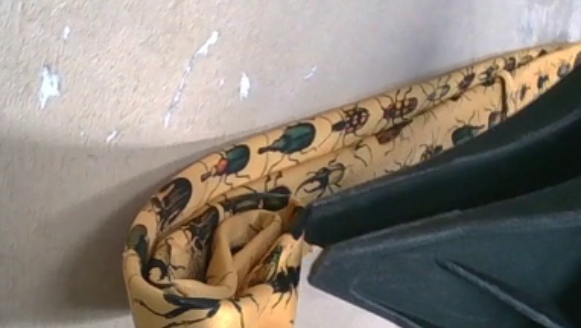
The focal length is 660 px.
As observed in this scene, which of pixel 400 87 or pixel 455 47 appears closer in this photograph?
pixel 400 87

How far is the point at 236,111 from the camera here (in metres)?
0.20

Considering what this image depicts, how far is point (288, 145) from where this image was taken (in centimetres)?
21.5

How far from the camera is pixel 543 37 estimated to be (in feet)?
1.51

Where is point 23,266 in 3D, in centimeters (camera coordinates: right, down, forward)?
(-6.2, 2.4, 14.6)

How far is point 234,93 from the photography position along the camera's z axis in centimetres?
19.9

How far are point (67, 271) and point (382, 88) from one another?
0.16 meters

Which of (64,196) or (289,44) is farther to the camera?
(289,44)

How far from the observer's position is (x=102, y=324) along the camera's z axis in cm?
17.1

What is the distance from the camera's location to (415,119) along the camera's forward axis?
278mm

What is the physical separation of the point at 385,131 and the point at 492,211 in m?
0.08

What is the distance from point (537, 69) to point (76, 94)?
11.24 inches

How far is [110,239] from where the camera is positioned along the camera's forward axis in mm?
167

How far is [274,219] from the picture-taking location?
0.19 meters

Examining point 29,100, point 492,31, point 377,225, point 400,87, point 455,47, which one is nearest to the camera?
point 29,100

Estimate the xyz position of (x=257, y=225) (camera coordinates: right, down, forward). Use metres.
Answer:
(-0.010, 0.018, 0.187)

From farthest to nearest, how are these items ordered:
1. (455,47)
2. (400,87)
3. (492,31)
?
(492,31) > (455,47) > (400,87)

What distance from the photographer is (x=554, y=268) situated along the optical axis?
0.625ft

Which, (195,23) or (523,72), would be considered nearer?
(195,23)

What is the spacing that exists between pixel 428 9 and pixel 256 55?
12.2cm

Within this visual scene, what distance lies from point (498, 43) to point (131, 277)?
0.31 metres

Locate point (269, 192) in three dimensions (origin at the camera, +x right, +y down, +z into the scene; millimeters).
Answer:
(-7, 9, 199)

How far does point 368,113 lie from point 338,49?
0.03 m
